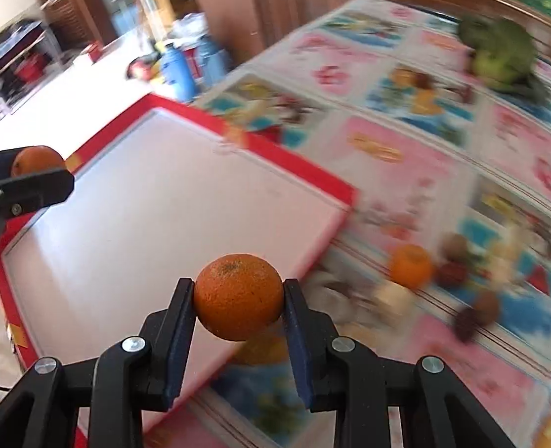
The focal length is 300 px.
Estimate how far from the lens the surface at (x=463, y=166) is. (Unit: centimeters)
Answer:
24.2 centimeters.
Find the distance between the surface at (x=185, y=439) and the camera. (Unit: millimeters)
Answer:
153 millimeters.
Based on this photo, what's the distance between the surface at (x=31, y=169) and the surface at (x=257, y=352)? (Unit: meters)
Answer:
0.170 meters.
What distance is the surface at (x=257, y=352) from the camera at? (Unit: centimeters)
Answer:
18.4 centimeters.
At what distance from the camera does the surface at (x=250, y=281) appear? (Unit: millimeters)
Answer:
104 millimeters.
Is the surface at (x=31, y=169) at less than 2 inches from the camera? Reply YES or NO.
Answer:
NO.
